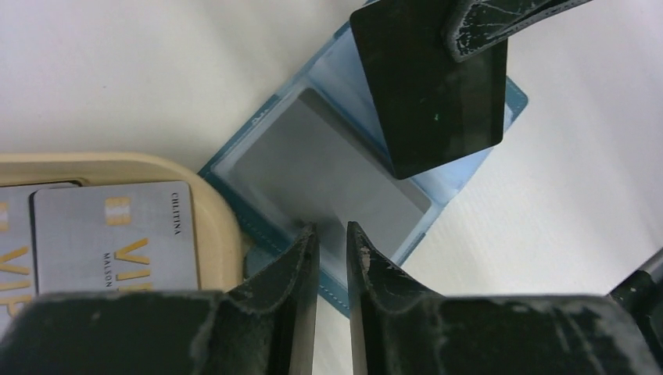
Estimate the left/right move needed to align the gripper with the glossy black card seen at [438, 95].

right 4.2 cm

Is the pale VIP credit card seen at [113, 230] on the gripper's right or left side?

left

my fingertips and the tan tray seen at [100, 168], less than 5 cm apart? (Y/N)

N

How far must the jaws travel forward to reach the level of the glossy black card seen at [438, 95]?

3.2 cm

